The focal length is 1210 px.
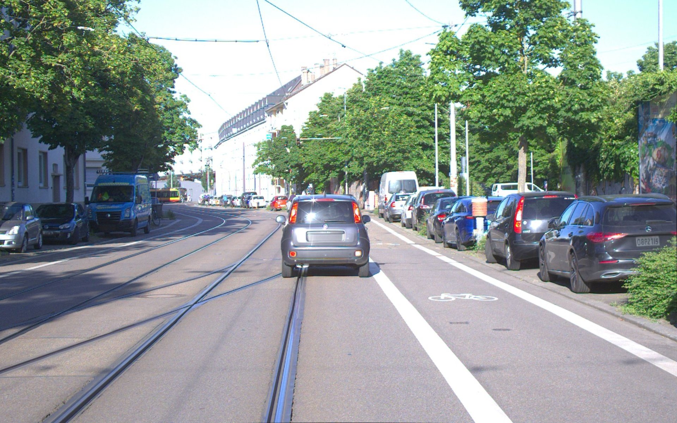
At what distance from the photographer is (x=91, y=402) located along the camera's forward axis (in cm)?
913

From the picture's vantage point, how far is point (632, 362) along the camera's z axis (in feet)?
35.8

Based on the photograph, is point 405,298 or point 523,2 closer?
point 405,298

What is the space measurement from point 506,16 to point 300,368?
20.0m

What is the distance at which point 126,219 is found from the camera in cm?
4862

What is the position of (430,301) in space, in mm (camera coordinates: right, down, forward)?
(1331, 1325, 17007)

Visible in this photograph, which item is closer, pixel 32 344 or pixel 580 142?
pixel 32 344

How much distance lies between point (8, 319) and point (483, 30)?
1547 centimetres

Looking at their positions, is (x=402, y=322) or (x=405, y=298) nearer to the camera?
(x=402, y=322)

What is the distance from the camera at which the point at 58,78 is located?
103 ft

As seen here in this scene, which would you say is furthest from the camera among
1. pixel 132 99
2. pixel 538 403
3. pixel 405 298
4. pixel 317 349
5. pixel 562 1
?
pixel 132 99

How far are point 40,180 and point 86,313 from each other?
123 feet

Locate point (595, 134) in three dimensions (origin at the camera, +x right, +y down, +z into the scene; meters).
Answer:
(6.29, -1.77, 29.33)

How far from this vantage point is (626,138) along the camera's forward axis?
29.9m

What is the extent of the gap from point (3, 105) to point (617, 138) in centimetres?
1610

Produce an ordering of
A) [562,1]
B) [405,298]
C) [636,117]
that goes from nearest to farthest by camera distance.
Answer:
[405,298]
[562,1]
[636,117]

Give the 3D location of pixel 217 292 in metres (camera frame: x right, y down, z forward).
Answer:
(-1.92, 1.36, 19.52)

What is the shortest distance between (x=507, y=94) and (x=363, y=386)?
1906 cm

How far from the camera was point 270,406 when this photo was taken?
28.3 ft

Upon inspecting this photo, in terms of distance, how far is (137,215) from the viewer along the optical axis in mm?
48651

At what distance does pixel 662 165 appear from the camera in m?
27.2

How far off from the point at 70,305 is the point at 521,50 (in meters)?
14.1

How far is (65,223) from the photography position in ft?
137
